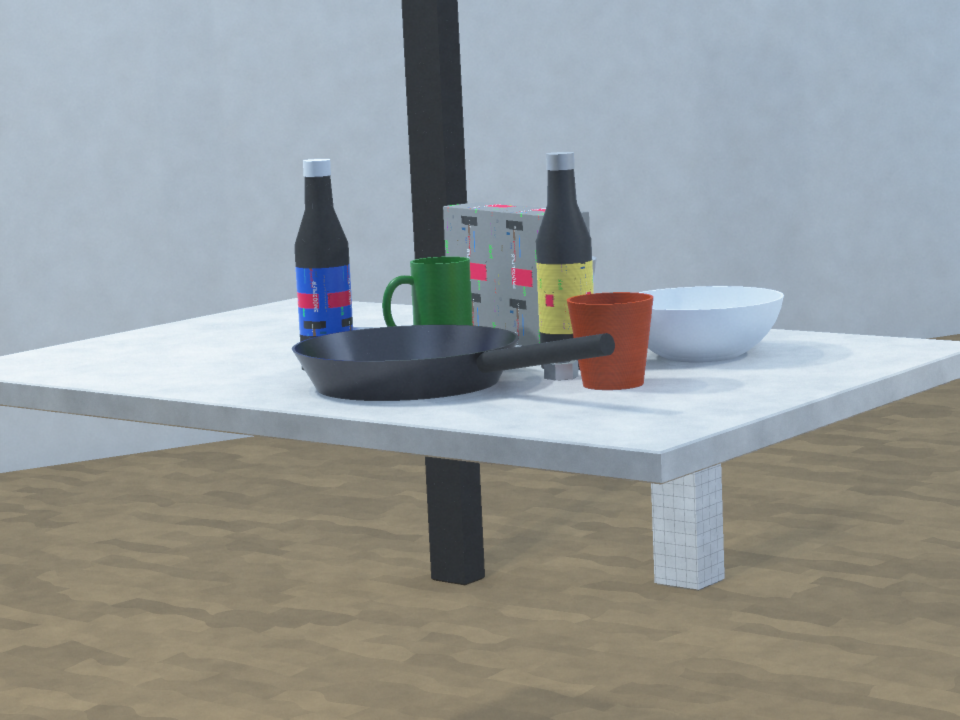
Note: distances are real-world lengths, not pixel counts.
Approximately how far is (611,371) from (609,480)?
2787 mm

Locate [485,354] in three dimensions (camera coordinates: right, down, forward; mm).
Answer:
(6, -6, 2298)

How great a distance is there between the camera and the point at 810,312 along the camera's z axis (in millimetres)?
6570

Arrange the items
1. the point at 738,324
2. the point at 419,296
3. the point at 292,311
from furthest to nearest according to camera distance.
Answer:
the point at 292,311, the point at 419,296, the point at 738,324

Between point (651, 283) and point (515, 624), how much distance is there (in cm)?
246.0

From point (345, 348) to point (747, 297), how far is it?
45.4 centimetres

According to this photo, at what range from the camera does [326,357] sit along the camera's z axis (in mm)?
2449

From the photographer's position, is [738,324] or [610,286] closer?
[738,324]

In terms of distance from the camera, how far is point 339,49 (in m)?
5.758

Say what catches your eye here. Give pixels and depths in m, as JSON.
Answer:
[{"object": "bottle", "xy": [561, 251], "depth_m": 2.413}, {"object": "pan", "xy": [429, 371], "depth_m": 2.285}]

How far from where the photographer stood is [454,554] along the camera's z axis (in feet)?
13.906

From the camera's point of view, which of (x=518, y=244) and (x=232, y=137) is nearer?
(x=518, y=244)

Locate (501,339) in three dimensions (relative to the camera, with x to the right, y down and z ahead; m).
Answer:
(0.023, -0.022, 2.437)

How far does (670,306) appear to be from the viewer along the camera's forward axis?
2555 millimetres

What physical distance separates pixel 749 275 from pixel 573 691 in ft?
9.966

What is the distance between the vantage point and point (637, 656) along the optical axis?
3.745m

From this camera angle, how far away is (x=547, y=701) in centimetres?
353.3

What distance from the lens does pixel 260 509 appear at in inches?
194.76
